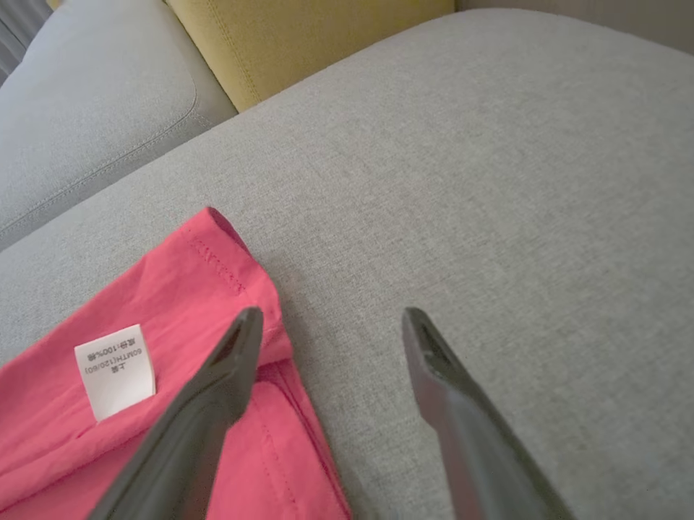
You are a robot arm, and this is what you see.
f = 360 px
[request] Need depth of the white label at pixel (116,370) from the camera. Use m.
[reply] 0.137
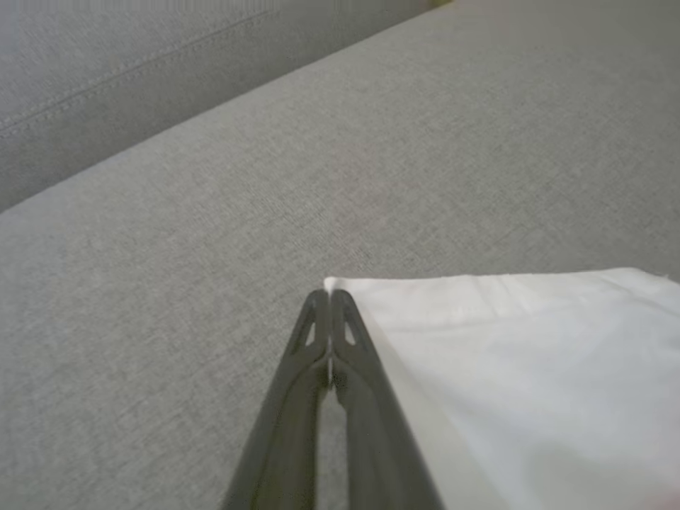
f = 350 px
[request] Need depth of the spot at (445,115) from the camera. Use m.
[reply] 0.195
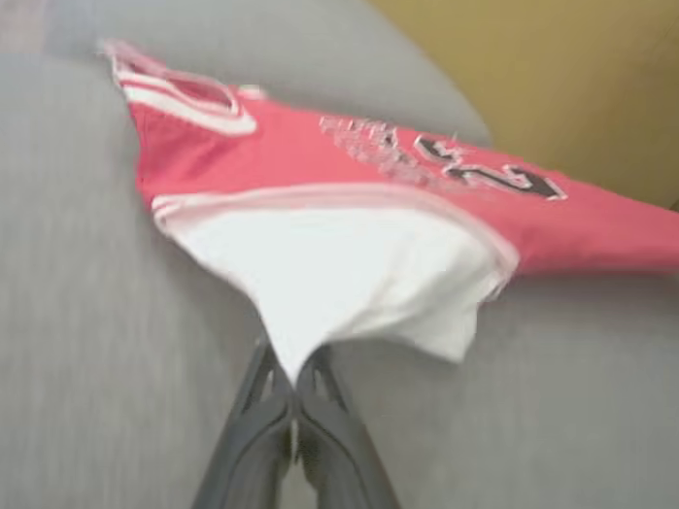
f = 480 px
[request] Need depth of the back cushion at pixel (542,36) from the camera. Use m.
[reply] 0.708
